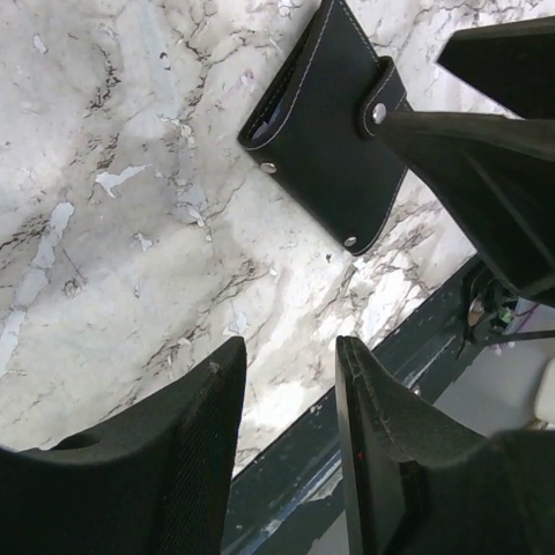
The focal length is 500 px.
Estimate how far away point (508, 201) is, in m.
0.17
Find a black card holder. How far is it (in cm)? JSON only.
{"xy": [308, 139], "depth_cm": 21.9}
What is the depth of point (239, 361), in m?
0.14
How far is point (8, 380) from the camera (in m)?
0.16
